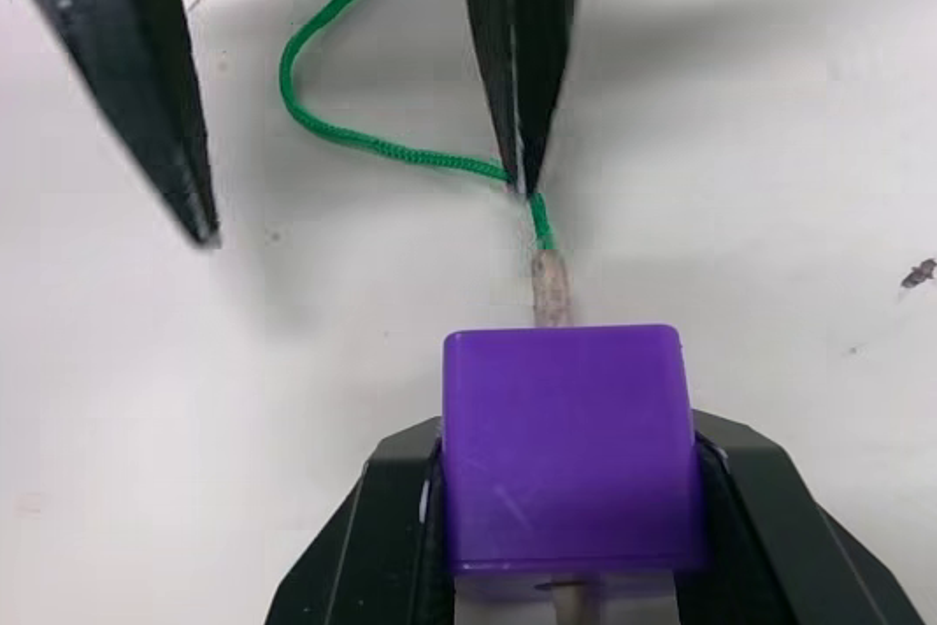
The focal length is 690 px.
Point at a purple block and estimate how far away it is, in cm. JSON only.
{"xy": [569, 450], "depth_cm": 7.5}
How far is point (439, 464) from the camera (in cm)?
7.9
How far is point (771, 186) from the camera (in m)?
0.117
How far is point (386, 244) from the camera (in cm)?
11.7
